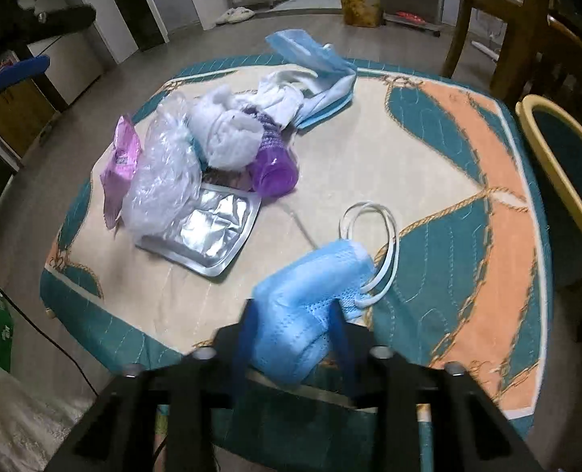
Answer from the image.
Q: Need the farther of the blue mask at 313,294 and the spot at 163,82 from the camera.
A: spot at 163,82
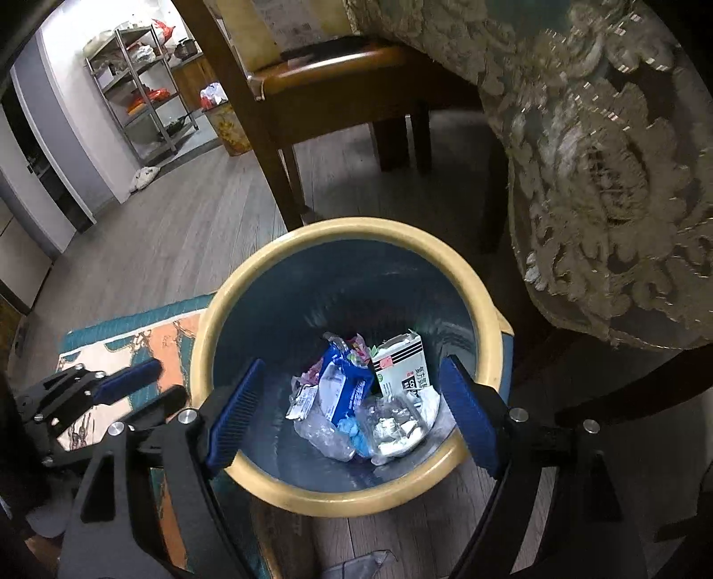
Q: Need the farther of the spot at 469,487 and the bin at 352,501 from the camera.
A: spot at 469,487
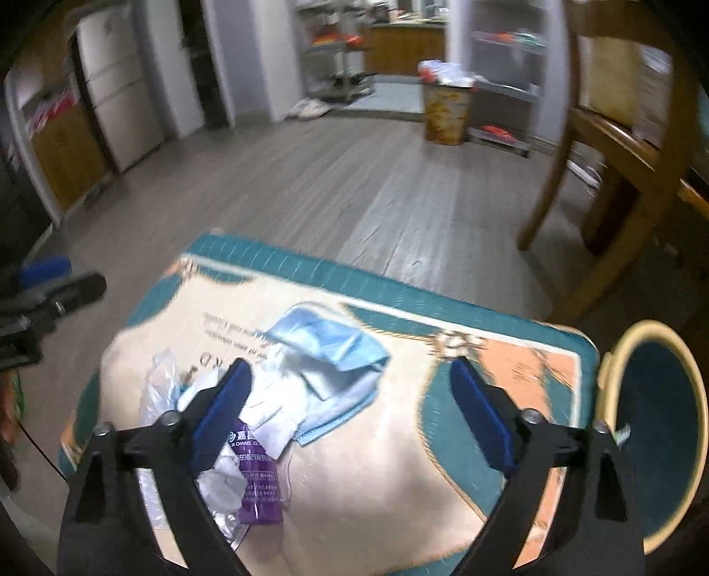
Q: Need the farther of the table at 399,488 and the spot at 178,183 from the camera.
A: spot at 178,183
